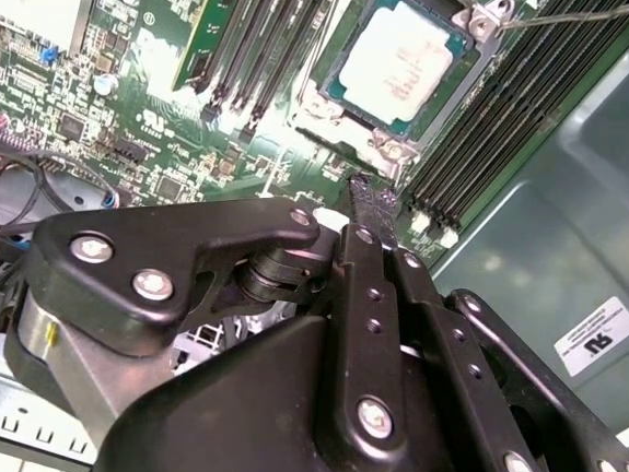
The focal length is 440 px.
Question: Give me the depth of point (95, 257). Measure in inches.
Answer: 2.8 in

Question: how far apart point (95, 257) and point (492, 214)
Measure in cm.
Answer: 22.0 cm

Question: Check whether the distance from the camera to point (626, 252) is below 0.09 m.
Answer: nope

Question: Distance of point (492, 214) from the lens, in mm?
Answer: 243 mm

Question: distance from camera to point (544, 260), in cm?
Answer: 19.2 cm

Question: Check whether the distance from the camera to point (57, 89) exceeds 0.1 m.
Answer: yep

